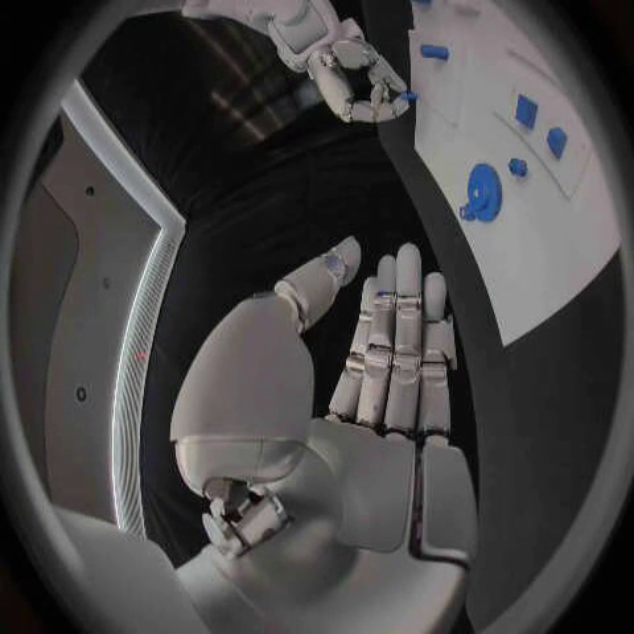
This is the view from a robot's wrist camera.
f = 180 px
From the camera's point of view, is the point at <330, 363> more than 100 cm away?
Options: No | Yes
No
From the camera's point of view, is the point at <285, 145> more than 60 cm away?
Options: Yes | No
Yes
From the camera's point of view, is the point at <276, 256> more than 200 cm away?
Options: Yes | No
No
